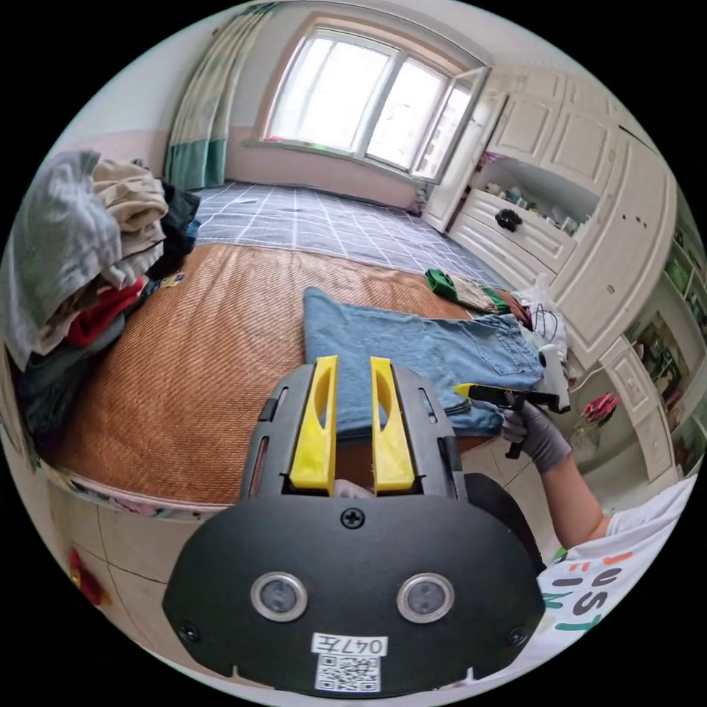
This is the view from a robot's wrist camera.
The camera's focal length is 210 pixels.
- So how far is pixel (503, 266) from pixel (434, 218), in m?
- 1.83 m
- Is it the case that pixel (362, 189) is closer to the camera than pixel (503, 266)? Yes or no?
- no
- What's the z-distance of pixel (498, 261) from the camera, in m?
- 2.43 m
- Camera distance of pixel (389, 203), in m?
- 3.80 m
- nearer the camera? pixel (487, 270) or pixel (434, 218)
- pixel (487, 270)
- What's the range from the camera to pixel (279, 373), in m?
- 0.70 m
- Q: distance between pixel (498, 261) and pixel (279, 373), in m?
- 3.31 m
